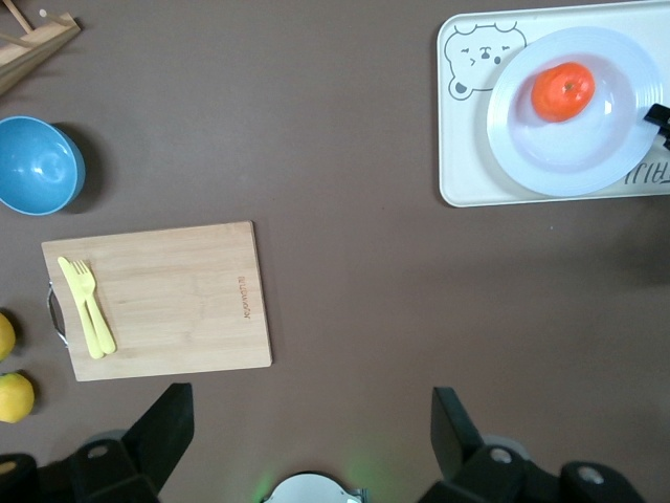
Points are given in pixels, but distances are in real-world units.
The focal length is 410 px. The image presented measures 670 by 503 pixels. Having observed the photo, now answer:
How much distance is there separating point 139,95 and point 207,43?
0.413 feet

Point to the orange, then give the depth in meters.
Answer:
[564,90], 0.530 meters

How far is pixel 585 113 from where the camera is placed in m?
0.589

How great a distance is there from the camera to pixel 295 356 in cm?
67.2

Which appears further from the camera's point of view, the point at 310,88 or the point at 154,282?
the point at 154,282

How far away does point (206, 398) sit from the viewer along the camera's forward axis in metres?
0.689

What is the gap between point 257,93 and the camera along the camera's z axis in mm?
588

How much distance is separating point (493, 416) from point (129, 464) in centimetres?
70.6

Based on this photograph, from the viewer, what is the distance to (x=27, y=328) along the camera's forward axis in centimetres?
66.8

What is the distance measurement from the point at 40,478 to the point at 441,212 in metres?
0.582

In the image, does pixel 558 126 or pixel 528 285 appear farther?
pixel 528 285

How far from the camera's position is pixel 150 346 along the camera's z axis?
2.157 ft

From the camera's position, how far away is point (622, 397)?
68.2cm

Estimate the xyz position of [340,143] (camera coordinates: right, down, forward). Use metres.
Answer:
(0.004, -0.167, 0.601)

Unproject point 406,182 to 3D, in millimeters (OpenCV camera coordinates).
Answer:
(103, -110, 613)

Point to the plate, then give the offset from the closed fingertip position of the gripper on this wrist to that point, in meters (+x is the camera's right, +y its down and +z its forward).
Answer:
(618, 157), offset (0.428, -0.209, 0.436)

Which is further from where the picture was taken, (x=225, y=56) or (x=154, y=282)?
(x=154, y=282)

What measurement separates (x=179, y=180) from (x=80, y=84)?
19.4cm

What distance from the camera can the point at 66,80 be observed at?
58.6 centimetres
